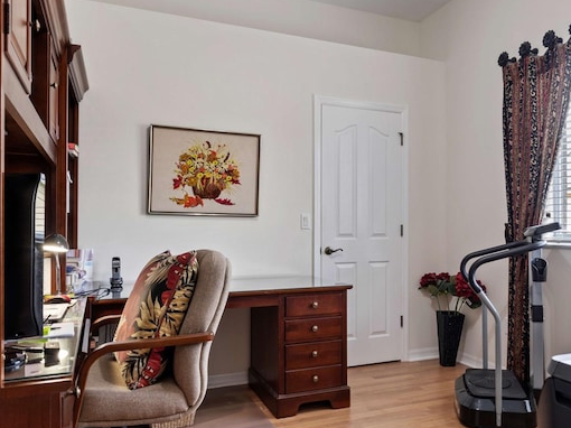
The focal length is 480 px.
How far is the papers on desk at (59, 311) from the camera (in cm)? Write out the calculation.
Opposite edges: (43, 307), (71, 306)
Real span ≈ 11.3 cm
Span in the image = √((71 - 43)² + (307 - 306)²) = 28 px
Depth = focal length · real span / span in the image = 480 · 11.3 / 28 = 193.7 cm
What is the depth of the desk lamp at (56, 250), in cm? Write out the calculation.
Opposite edges: (46, 236), (63, 292)
Real span ≈ 26.0 cm
Span in the image = √((63 - 46)² + (292 - 236)²) = 59 px
Depth = focal length · real span / span in the image = 480 · 26.0 / 59 = 211.5 cm
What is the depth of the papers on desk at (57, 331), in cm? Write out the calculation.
Opposite edges: (44, 335), (74, 334)
Real span ≈ 9.9 cm
Span in the image = √((74 - 44)² + (335 - 334)²) = 30 px
Depth = focal length · real span / span in the image = 480 · 9.9 / 30 = 158.4 cm
